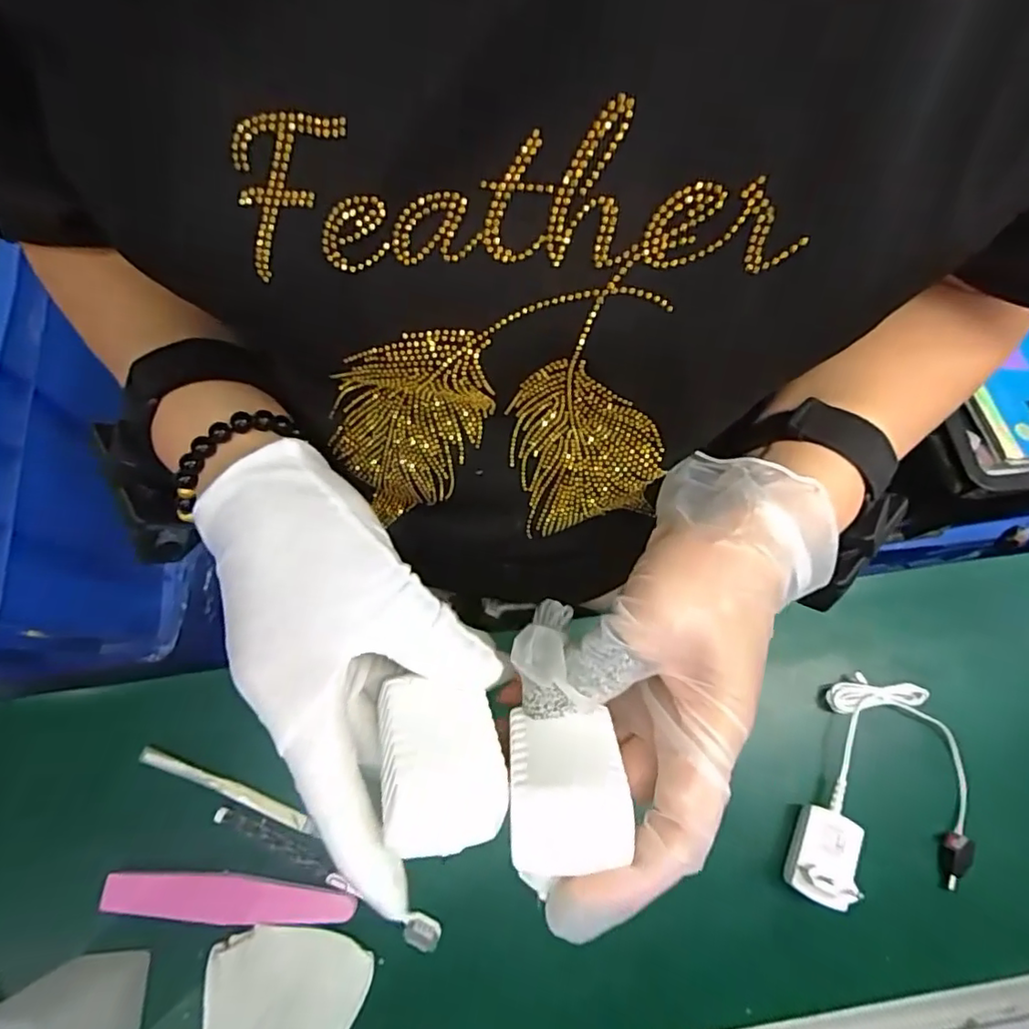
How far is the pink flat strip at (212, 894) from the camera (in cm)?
41.9
